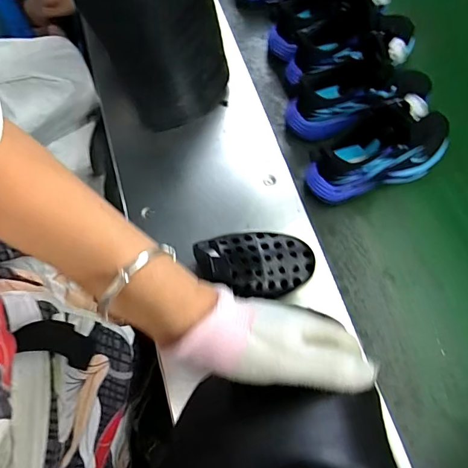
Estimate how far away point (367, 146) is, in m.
0.512
